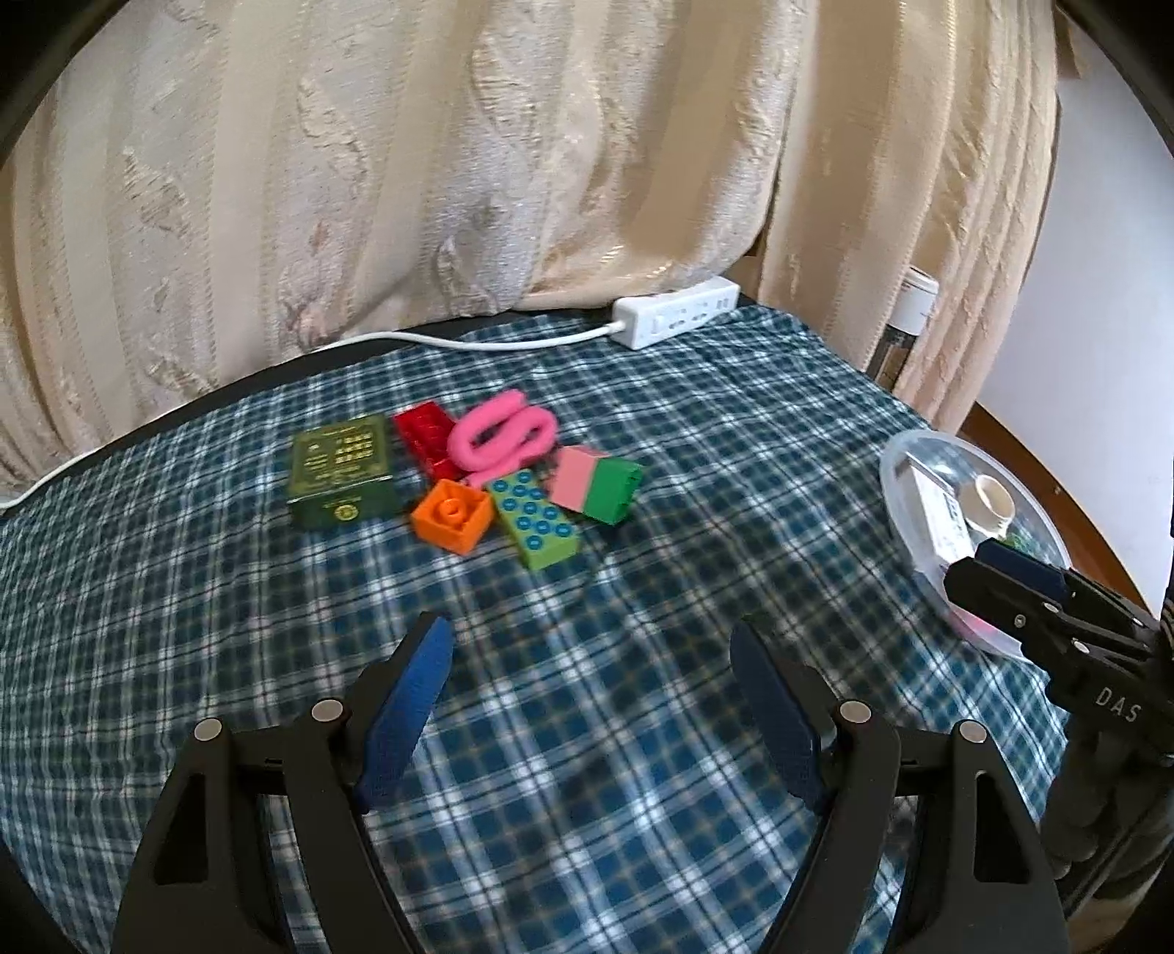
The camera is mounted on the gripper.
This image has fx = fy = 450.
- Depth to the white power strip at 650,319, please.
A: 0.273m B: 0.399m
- B
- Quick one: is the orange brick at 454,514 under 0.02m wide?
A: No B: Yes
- A
